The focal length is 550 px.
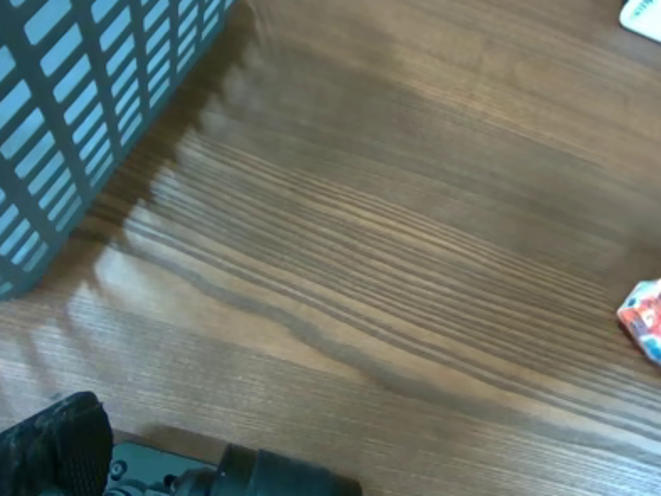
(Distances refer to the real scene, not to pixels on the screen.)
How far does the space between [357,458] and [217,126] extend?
28.5 cm

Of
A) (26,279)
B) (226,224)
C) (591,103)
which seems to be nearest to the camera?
(26,279)

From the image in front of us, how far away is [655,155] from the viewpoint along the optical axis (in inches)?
20.82

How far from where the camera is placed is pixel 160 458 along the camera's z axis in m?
0.36

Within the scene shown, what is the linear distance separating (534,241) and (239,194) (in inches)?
10.21

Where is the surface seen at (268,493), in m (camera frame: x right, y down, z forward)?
(-0.025, 0.102, 0.233)

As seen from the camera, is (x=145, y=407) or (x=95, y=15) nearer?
(x=95, y=15)

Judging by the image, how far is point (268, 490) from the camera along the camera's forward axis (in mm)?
235

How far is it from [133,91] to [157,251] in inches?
4.73

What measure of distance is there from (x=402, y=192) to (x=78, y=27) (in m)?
0.28

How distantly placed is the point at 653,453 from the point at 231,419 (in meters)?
0.34

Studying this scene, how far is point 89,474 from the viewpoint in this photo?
0.10m

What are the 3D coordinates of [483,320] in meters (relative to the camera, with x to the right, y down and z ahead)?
(0.128, 0.060, 0.446)

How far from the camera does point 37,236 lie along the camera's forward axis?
35.7cm

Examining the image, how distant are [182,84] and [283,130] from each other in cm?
9.2

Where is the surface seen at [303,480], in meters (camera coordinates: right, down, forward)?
(-0.011, 0.100, 0.240)

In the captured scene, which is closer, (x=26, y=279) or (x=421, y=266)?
(x=26, y=279)

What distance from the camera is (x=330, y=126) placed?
48.2 centimetres

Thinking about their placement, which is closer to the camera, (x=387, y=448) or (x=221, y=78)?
(x=387, y=448)

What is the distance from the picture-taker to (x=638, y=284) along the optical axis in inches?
18.77

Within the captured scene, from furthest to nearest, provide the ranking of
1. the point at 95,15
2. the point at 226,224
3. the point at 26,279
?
the point at 226,224
the point at 26,279
the point at 95,15

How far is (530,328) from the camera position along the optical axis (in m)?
0.45

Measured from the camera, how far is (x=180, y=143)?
0.46 meters
